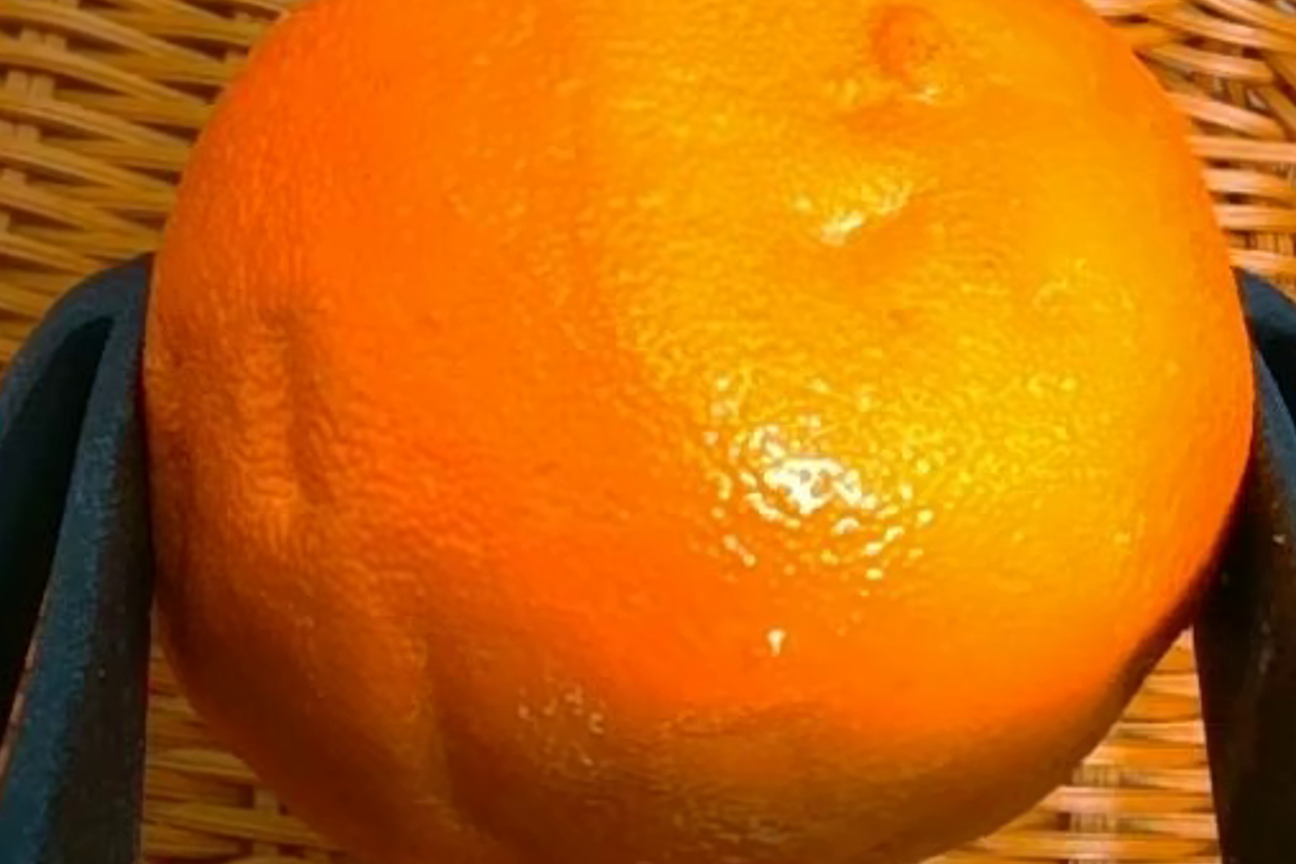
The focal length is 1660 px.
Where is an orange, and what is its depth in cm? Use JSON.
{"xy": [704, 374], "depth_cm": 8.3}
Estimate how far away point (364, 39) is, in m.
0.10
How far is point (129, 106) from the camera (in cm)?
20.4
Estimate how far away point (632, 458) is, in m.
0.08
